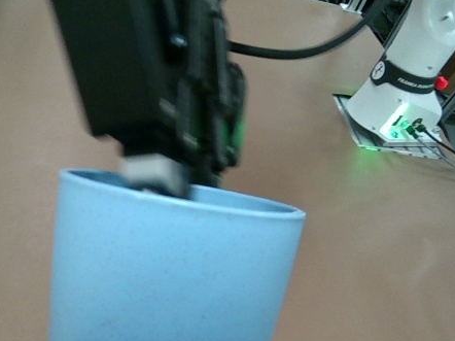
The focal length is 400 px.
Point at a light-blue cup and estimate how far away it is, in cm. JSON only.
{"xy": [169, 286], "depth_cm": 10.5}
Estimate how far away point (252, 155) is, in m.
0.75
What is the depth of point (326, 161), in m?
0.78
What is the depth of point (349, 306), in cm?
57.7
